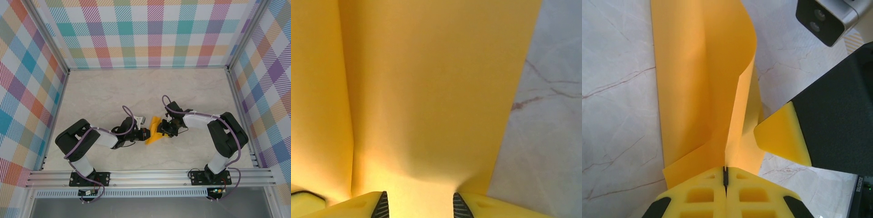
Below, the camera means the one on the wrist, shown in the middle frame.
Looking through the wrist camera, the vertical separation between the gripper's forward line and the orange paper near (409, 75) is 5 cm up.
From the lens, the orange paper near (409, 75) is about 8 cm away.
